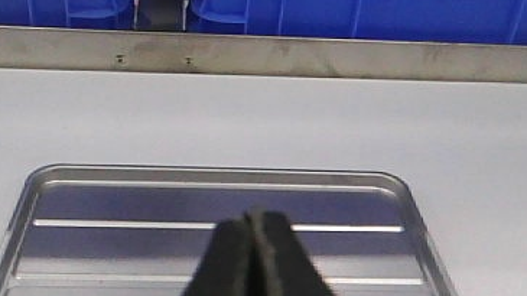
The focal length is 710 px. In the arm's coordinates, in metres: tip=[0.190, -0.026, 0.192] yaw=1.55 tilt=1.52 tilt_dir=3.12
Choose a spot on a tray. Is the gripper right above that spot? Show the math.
Tray: at (104, 243)
Spot straight below the gripper: below the picture
Error right in the picture ≈ -0.069 m
Error up in the picture ≈ 0.232 m
Picture right, in the arm's axes = (cos(yaw), sin(yaw)) = (cos(1.55), sin(1.55)) = (0.021, 1.000)
Picture up, in the arm's axes = (-sin(yaw), cos(yaw)) = (-1.000, 0.021)
Move = error right · picture right + error up · picture up = -0.069 · (0.021, 1.000) + 0.232 · (-1.000, 0.021) = (-0.233, -0.064) m
New position = tip + move = (0.190, -0.026) + (-0.233, -0.064) = (-0.043, -0.090) m
Length of the move = √((-0.233)² + (-0.064)²) = 0.242 m
Lined up (within 0.02 m)? 0.242 ≥ 0.02, so no
